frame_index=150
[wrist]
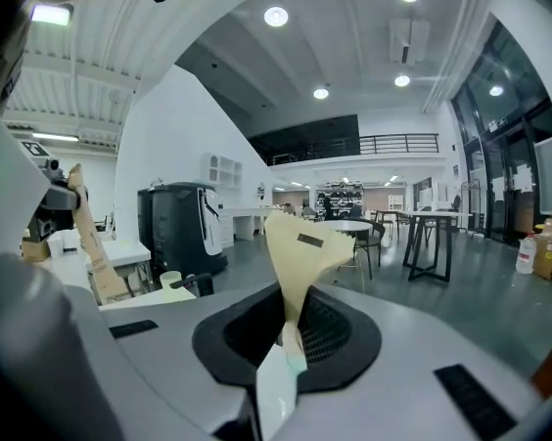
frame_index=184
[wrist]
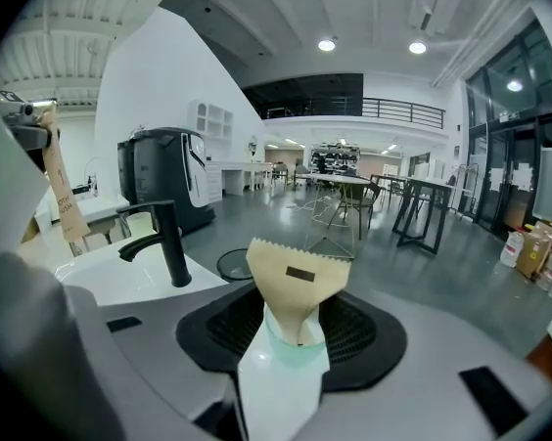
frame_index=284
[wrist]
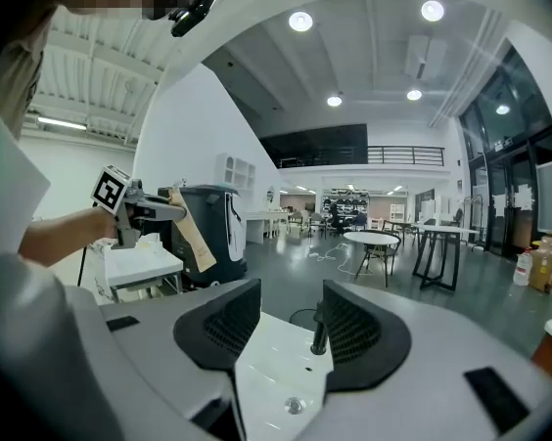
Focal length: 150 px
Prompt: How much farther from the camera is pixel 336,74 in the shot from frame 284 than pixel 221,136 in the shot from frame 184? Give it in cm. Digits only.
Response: 100

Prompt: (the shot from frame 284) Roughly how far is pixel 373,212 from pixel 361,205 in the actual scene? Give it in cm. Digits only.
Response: 471

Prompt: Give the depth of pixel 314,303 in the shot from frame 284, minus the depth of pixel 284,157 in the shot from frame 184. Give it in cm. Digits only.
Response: -741

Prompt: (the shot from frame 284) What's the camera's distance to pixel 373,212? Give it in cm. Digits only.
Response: 888

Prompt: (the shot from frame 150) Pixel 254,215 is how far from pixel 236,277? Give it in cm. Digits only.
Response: 212

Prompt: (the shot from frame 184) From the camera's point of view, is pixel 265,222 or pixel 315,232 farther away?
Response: pixel 265,222

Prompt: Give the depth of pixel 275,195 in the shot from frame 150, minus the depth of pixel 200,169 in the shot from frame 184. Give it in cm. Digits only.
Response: 882

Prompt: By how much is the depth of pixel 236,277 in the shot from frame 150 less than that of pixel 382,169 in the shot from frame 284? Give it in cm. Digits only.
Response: 296

